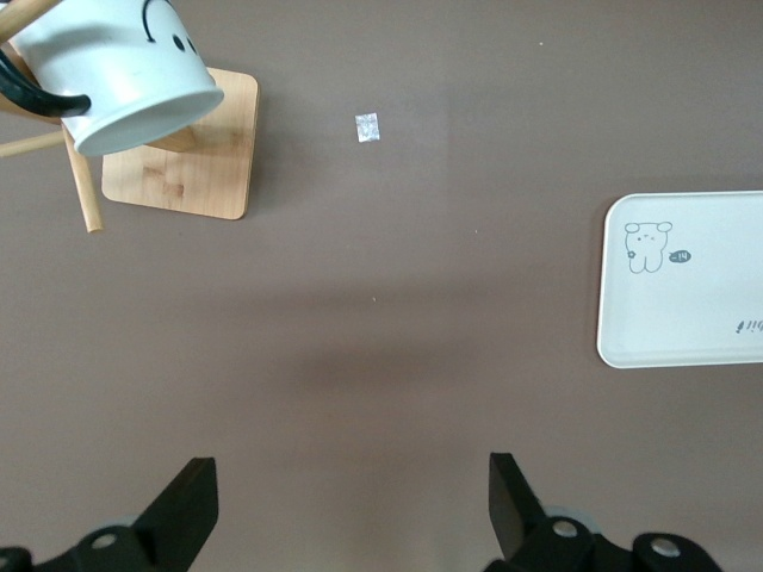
- tool tip to the white cup along axis: 9.6 centimeters.
- fingers-to-white cup vertical offset, gripper frame: Up: 17.2 centimeters.
- the white cup horizontal side vs hand: Left.
